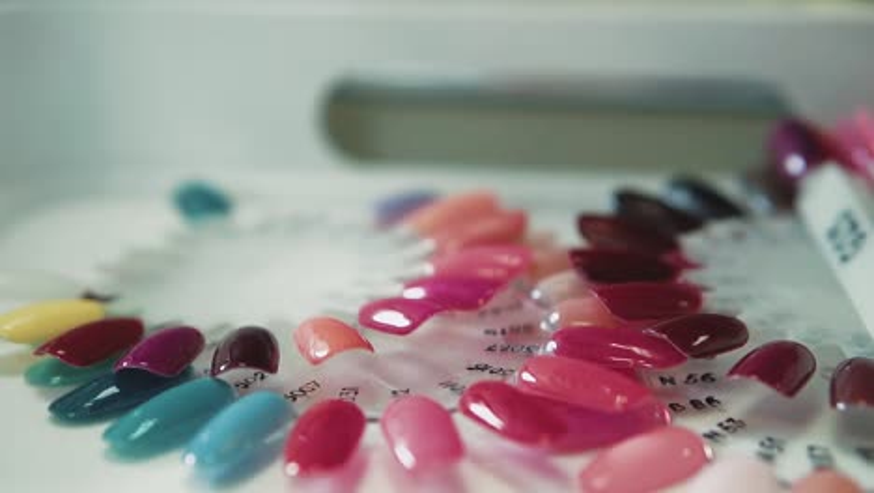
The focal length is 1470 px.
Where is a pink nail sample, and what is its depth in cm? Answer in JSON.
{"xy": [579, 383], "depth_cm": 22.3}
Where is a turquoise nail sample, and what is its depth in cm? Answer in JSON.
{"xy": [111, 394], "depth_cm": 22.9}
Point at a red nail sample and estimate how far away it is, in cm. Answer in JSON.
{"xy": [94, 340], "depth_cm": 24.2}
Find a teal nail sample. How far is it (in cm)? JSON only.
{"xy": [169, 419], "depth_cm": 22.2}
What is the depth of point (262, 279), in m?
0.276
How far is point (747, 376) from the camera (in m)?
0.226
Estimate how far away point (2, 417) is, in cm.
22.9
